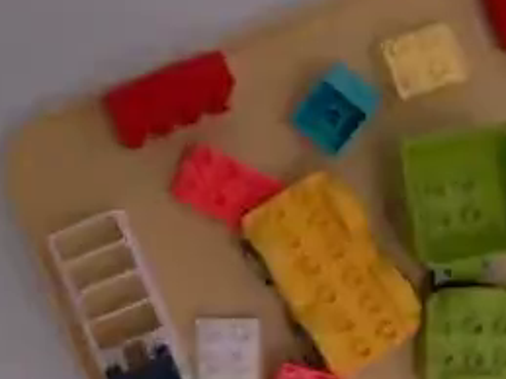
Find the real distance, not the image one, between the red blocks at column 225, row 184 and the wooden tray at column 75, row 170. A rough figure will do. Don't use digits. three inches
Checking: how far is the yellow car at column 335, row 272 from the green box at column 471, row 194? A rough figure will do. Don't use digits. three inches
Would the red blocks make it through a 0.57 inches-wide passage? no
